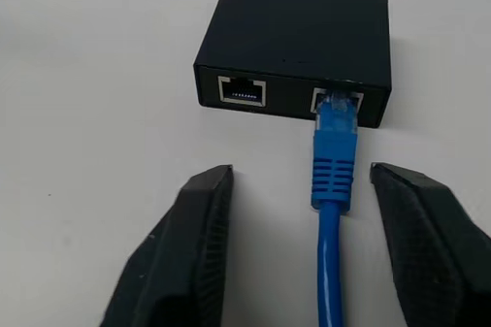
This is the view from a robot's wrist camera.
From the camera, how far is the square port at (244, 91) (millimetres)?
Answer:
about 115 mm
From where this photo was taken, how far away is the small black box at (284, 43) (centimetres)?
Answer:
about 11.4 cm
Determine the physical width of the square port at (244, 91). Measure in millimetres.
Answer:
about 14 mm
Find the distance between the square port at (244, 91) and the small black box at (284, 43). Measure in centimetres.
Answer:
about 1.9 cm
